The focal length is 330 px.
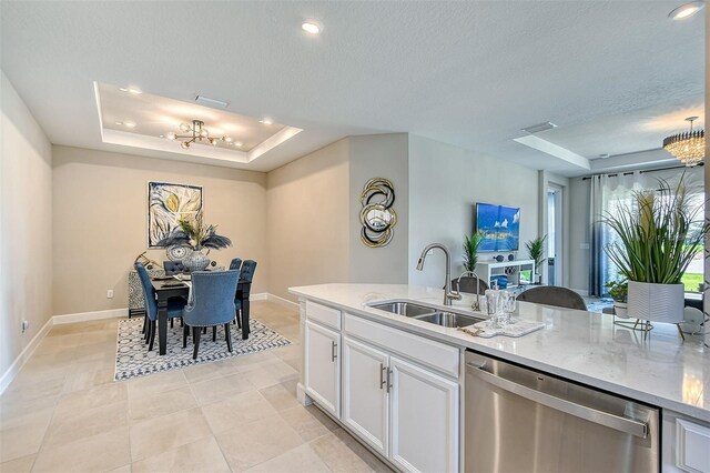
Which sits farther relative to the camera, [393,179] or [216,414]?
[393,179]

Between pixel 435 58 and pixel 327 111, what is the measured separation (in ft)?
4.57

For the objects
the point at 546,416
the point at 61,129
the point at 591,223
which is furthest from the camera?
the point at 591,223

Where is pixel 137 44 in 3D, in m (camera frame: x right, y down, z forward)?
(-1.55, -1.36, 2.33)

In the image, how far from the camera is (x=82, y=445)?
2.05 m

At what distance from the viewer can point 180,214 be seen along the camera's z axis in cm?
591

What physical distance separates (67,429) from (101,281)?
12.4 ft

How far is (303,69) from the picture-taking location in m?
2.67

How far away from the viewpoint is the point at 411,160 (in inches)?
169

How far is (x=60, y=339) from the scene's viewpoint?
13.7 feet

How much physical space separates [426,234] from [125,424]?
3651mm

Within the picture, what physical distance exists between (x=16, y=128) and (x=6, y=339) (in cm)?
194

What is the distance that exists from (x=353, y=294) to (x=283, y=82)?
1.95 metres

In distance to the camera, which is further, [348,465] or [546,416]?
[348,465]

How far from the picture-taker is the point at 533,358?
1202 millimetres

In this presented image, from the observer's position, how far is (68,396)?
267 centimetres

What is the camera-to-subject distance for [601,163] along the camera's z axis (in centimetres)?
652

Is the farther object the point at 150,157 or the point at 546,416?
the point at 150,157

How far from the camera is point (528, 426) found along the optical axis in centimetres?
124

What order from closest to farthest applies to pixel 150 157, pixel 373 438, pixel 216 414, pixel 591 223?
pixel 373 438 → pixel 216 414 → pixel 150 157 → pixel 591 223

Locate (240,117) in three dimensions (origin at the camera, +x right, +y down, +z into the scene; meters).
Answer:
(-1.50, -1.56, 4.27)

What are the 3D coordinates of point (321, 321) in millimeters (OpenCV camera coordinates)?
(-245, 614, 2365)

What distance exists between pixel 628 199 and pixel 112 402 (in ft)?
28.4
